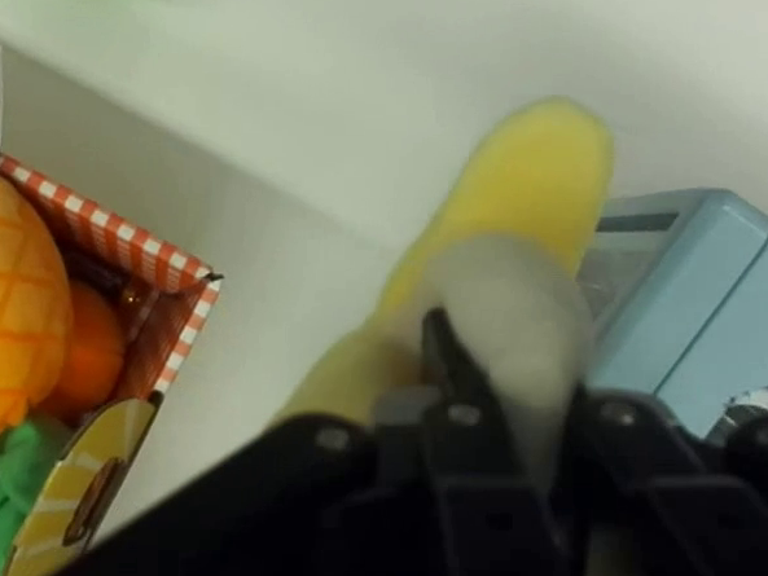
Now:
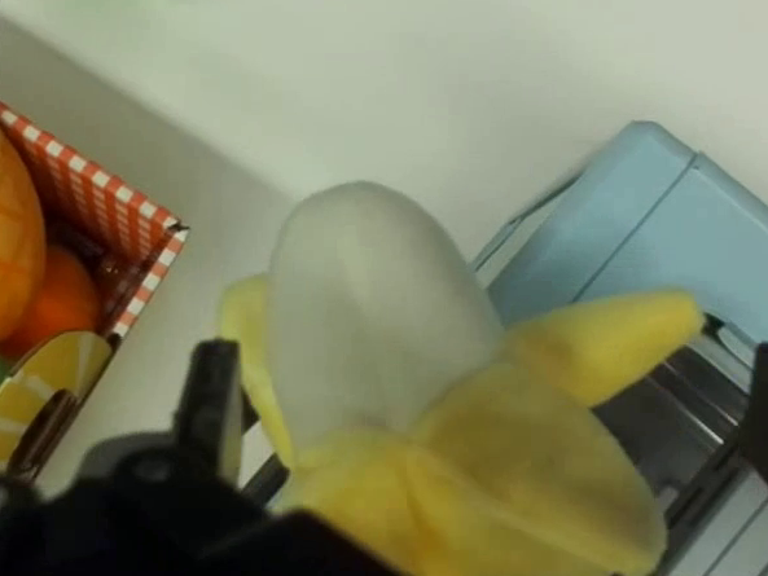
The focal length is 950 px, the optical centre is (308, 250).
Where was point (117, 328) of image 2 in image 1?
[157, 384]
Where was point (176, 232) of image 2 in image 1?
[210, 282]
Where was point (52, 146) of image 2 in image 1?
[71, 202]
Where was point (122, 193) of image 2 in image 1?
[149, 245]
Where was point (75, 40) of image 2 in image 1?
[67, 56]
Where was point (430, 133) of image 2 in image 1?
[446, 130]
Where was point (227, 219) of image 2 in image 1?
[244, 233]
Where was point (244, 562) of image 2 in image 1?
on the gripper
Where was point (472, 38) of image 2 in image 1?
[483, 25]
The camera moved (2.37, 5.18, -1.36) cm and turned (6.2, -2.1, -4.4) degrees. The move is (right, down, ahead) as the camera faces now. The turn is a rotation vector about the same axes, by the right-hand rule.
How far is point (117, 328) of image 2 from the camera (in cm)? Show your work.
Same point in image 1: (157, 384)
Lens distortion: small
Without the rotation = (157, 384) rotated by (-6.2, 2.1, 4.4) degrees = (176, 479)
Shift in y = 479 − 328 = 151 px
Pixels from centre = 479 − 250 = 229 px
Depth = (focal length × move down − pixels from centre × move ahead) / shift = (950 × 5.18 − 229 × (-1.36)) / 151 = (4921 − (-311.44)) / 151 = 5232.44 / 151 = 34.7 cm
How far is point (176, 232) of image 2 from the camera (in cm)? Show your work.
Same point in image 1: (210, 282)
Lens distortion: small
Without the rotation = (210, 282) rotated by (-6.2, 2.1, 4.4) degrees = (238, 379)
Shift in y = 379 − 232 = 147 px
Pixels from centre = 379 − 250 = 129 px
Depth = (focal length × move down − pixels from centre × move ahead) / shift = (950 × 5.18 − 129 × (-1.36)) / 147 = (4921 − (-175.44)) / 147 = 5096.44 / 147 = 34.7 cm
